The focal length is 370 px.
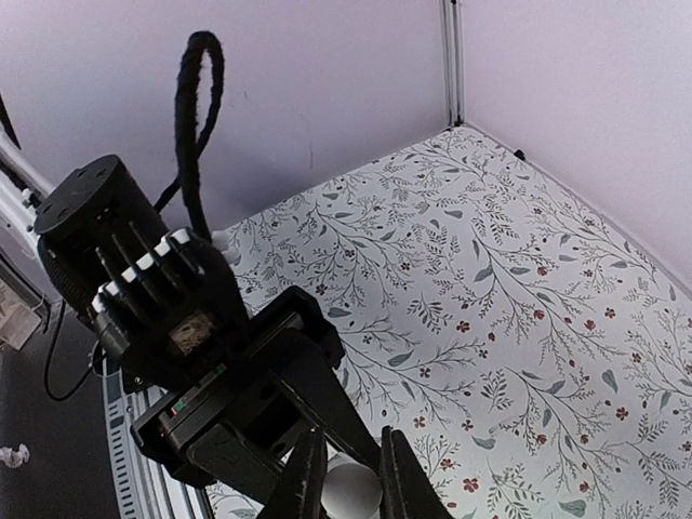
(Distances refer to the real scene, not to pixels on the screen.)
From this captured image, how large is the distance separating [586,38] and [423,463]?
0.617 meters

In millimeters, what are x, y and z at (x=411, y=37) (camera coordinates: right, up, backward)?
(128, 442, -643)

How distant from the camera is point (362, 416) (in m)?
0.400

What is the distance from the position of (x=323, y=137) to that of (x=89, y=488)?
74.0cm

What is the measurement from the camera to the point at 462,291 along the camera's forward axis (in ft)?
1.591

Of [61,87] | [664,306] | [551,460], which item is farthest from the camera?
[61,87]

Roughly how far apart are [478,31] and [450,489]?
0.758 m

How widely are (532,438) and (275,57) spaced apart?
67.7 cm

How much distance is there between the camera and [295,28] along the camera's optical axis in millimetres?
546

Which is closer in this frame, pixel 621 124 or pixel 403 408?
pixel 403 408

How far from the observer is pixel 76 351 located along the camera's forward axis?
1.744 feet

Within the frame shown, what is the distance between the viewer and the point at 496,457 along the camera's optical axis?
0.335 m

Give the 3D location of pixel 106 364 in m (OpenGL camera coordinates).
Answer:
(-0.399, -0.178, -0.504)

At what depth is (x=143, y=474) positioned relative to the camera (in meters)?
0.376

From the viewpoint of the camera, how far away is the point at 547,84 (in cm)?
52.6

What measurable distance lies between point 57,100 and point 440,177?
684 millimetres

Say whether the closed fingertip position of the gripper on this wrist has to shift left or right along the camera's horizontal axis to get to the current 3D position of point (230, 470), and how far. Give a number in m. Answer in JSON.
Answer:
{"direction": "left", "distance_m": 0.043}

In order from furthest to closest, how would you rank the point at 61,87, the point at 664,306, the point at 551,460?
the point at 61,87
the point at 664,306
the point at 551,460

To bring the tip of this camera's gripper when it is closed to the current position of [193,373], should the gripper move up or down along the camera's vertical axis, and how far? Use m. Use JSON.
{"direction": "up", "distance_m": 0.018}

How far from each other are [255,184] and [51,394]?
1.856ft

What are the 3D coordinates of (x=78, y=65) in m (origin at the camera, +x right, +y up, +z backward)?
(-0.421, 0.301, -0.415)

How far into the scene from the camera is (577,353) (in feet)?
1.276

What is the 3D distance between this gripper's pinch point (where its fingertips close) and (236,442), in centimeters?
4.8

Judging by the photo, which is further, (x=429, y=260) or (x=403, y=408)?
(x=429, y=260)

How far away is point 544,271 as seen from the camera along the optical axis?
478 mm

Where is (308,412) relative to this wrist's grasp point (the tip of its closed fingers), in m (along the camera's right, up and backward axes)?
(-0.016, -0.004, -0.034)
